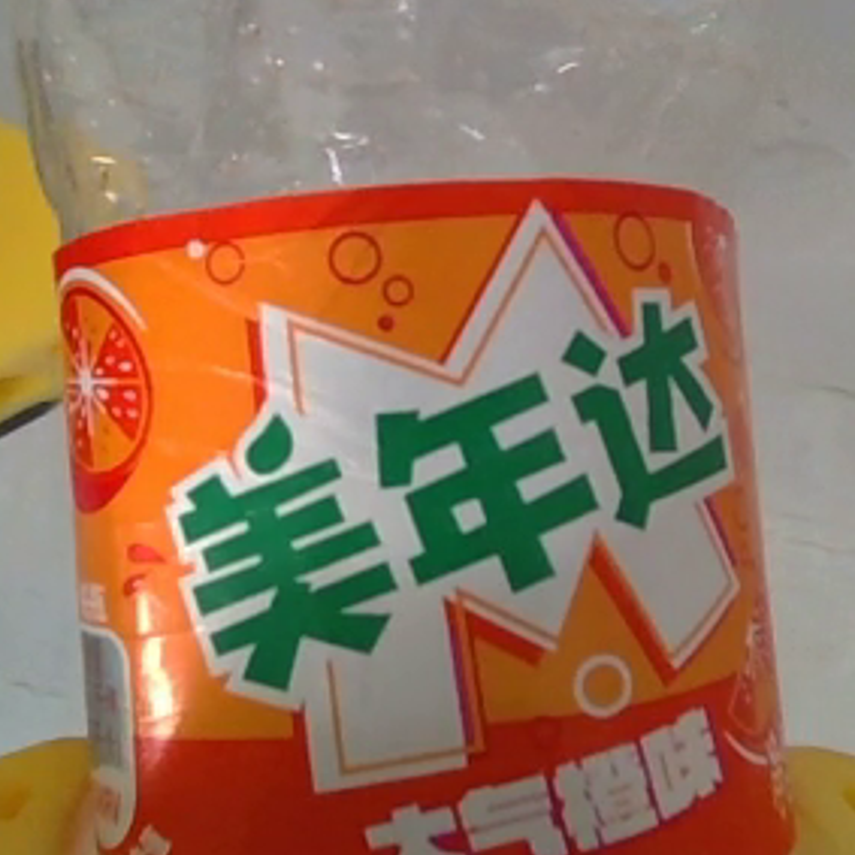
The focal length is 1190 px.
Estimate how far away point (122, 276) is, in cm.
6.9
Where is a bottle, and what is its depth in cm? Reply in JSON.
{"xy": [388, 74], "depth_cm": 8.4}
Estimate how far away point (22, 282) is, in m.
0.13
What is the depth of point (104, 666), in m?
0.07
